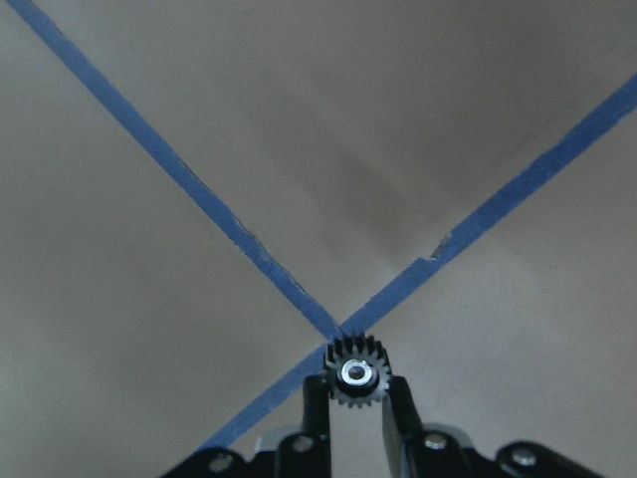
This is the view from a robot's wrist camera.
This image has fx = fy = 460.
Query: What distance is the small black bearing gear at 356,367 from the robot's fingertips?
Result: I estimate 0.5 inches.
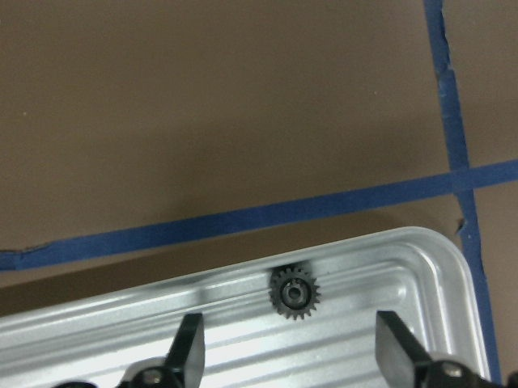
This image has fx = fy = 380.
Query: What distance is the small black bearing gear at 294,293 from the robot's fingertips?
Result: I estimate 0.6 inches.
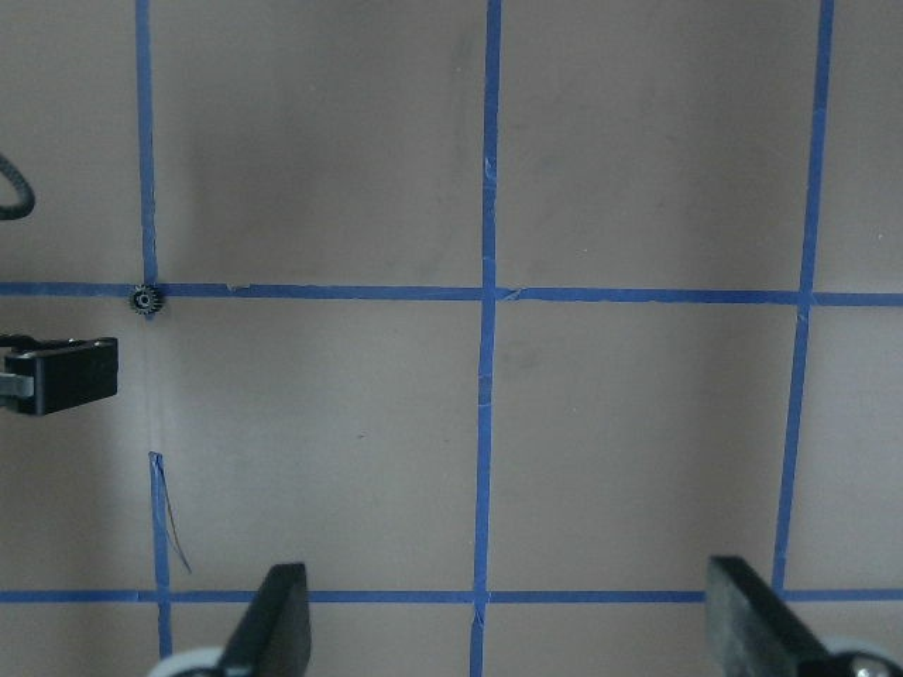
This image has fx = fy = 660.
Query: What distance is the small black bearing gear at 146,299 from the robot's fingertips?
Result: I estimate 15.9 inches.
